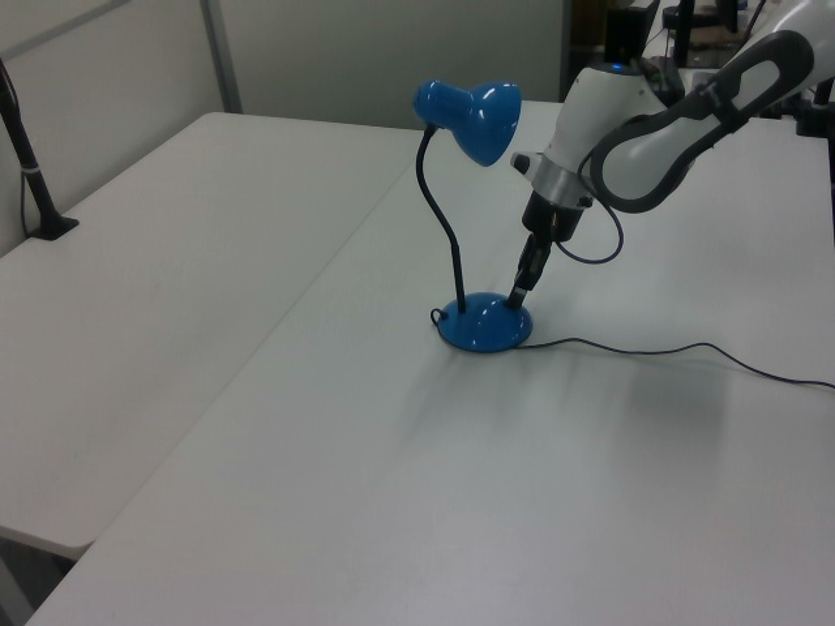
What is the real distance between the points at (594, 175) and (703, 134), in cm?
12.9
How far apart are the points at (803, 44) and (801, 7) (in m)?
0.046
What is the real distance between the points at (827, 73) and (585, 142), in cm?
27.3
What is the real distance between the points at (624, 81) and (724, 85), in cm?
14.1
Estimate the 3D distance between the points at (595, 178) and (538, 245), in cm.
16.5
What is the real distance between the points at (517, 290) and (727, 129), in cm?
37.9
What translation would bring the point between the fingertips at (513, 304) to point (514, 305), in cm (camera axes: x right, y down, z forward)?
0.0, 0.2, -1.4
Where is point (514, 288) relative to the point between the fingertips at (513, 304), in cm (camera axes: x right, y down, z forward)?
-0.1, -2.2, -2.1
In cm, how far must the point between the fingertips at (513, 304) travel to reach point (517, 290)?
3.5
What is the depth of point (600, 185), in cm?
92.4
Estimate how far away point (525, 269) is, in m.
1.068
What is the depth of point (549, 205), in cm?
106.6
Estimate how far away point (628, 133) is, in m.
0.893
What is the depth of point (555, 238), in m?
1.066
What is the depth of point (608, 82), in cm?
95.6
